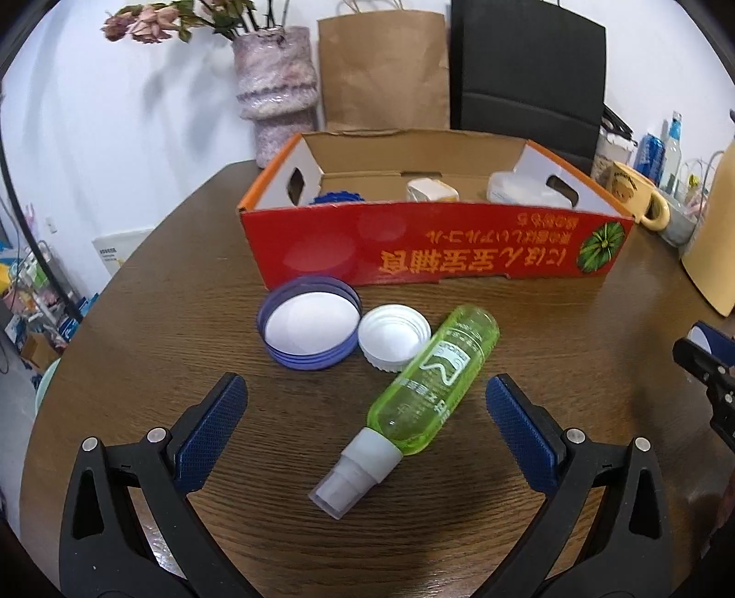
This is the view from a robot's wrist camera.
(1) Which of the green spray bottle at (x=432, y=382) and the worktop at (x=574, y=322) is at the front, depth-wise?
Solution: The green spray bottle.
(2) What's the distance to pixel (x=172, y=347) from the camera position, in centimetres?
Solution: 17.0 centimetres.
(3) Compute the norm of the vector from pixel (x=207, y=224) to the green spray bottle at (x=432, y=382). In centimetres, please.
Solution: 30.8 centimetres.
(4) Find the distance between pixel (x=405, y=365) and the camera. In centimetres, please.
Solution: 14.7 centimetres.
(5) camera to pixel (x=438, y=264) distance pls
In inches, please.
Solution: 7.5 inches.
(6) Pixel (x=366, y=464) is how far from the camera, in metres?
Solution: 0.097 metres.
